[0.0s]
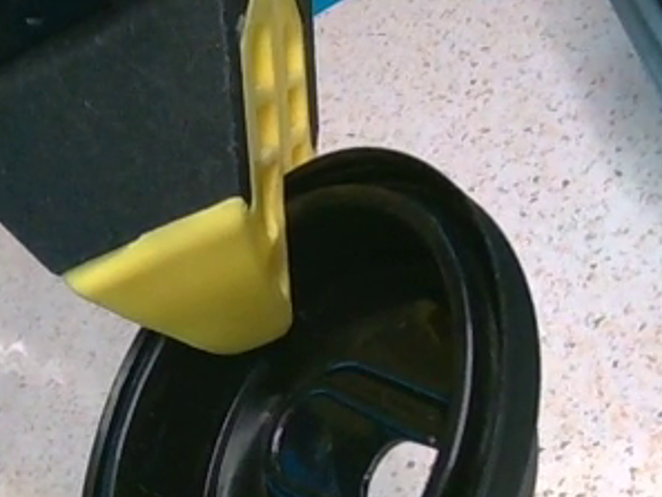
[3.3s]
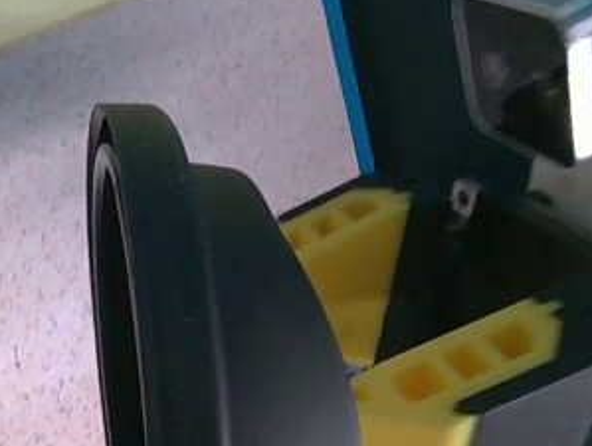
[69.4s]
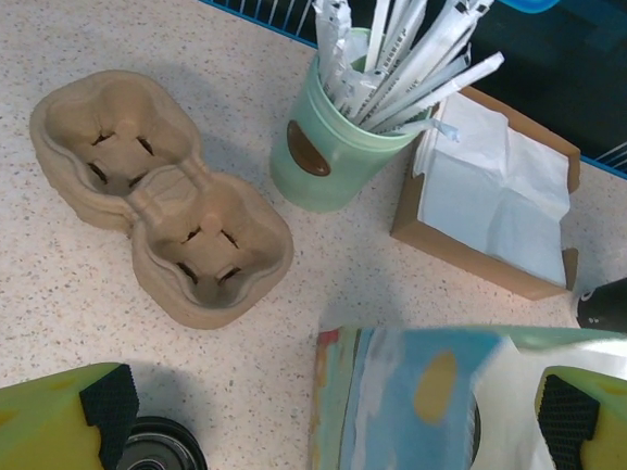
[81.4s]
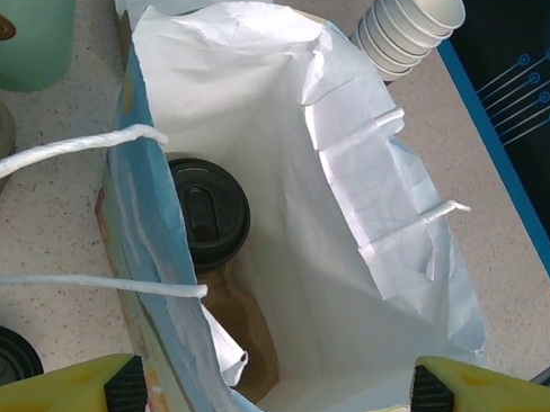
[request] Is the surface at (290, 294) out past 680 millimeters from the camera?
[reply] Nope
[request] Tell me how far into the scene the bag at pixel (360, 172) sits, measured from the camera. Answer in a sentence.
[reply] It's 265 millimeters away.
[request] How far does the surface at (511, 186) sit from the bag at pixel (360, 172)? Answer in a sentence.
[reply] My estimate is 600 millimeters.
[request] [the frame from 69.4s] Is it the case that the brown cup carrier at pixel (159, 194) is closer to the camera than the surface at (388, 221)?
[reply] Yep
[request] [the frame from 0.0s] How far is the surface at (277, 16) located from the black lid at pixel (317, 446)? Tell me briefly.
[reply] Roughly 75 millimeters.
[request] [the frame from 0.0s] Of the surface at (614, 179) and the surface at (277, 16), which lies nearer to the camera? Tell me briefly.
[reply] The surface at (277, 16), I think.
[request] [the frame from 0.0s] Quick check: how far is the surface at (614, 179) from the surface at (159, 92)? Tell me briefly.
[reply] Roughly 316 millimeters.
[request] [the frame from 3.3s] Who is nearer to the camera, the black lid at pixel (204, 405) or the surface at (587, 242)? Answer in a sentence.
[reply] It looks like the black lid at pixel (204, 405) is nearer.
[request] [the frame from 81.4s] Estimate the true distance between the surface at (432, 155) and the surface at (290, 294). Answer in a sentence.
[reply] I'd say 420 millimeters.
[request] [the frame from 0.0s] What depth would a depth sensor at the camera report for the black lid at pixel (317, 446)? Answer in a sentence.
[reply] Its depth is about 153 millimeters.
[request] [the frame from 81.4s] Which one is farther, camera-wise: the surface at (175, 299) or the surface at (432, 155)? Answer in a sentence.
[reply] The surface at (432, 155) lies farther out.
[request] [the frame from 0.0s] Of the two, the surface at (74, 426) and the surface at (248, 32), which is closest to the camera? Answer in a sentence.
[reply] That would be the surface at (248, 32).
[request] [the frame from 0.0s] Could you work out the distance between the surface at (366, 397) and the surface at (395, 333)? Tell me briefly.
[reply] Roughly 12 millimeters in a straight line.
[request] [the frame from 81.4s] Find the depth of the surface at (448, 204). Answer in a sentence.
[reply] I'd say 235 millimeters.
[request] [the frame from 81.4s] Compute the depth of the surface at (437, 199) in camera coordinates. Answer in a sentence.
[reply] I'd say 241 millimeters.
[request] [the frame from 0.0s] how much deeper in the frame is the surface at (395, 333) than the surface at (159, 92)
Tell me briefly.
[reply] By about 23 millimeters.
